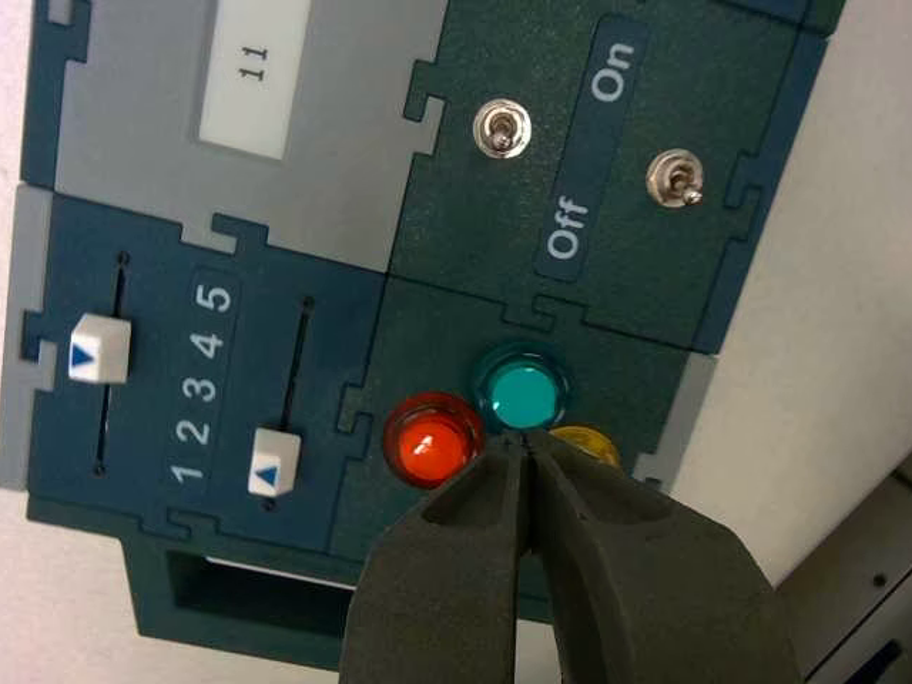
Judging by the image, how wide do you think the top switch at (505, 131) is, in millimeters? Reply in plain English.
A gripper closing on the top switch at (505, 131) needs an opening of about 17 millimeters.
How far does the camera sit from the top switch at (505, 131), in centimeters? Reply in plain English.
The range from the camera to the top switch at (505, 131) is 18.3 centimeters.
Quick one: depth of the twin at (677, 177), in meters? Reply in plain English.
Measured from the camera, the twin at (677, 177) is 0.187 meters away.
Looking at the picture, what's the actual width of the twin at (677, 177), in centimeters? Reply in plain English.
The breadth of the twin at (677, 177) is about 1.7 centimeters.
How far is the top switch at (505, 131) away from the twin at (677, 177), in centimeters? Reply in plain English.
The twin at (677, 177) lies at a distance from the top switch at (505, 131) of about 5.4 centimeters.
